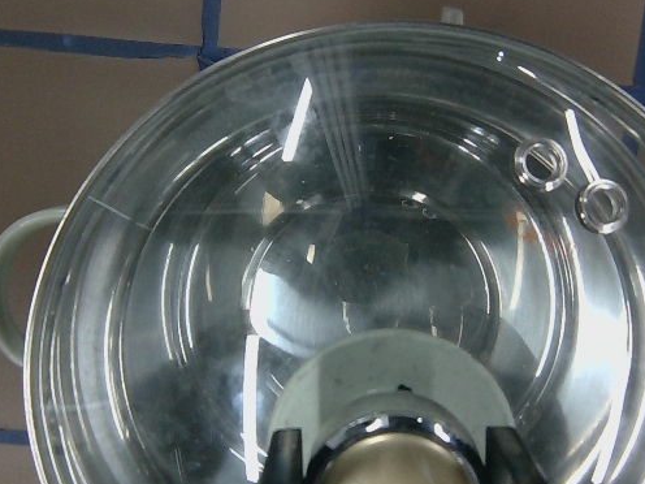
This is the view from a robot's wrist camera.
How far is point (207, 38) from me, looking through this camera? About 33.4 centimetres
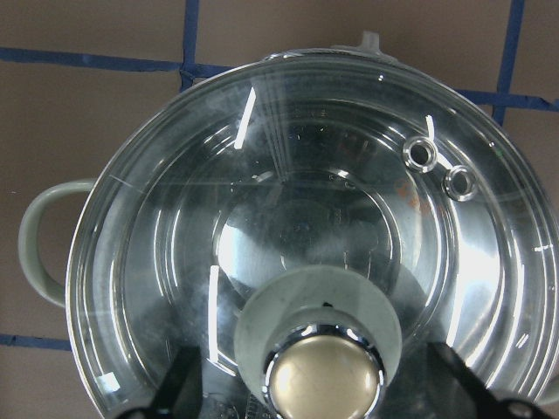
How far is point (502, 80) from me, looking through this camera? About 30.6 centimetres
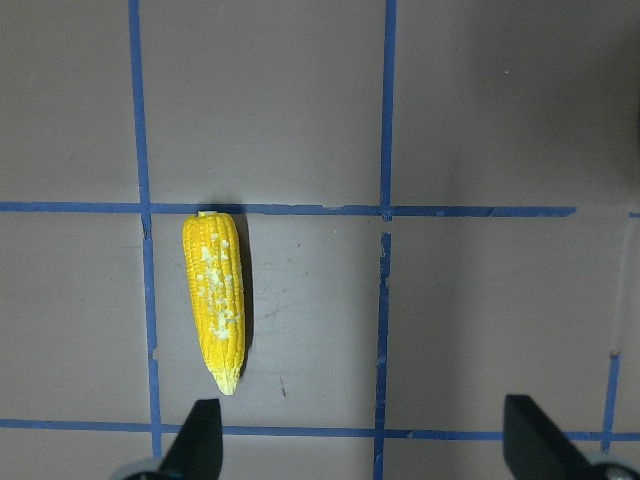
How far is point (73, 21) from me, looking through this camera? About 43.3 centimetres
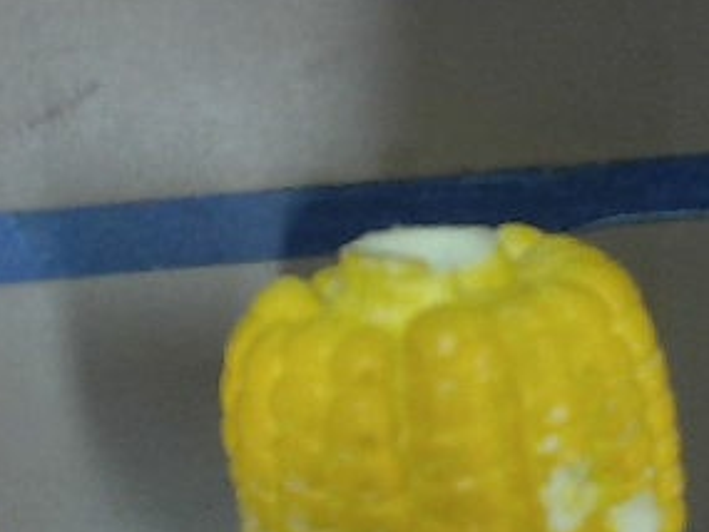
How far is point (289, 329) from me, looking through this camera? About 13.4 centimetres
